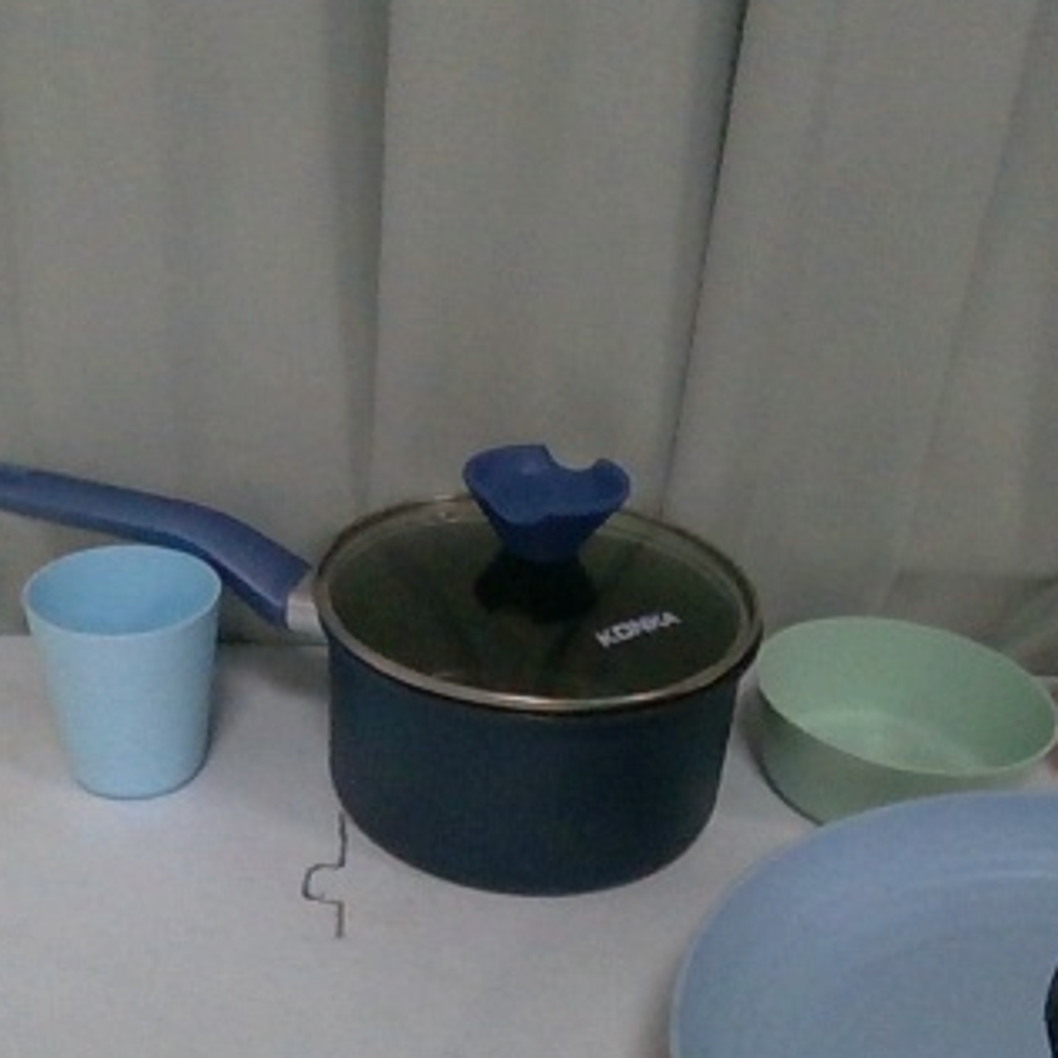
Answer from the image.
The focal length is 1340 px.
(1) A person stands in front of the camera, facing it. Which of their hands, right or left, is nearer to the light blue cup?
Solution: right
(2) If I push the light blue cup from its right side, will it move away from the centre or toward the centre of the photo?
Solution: away from the centre
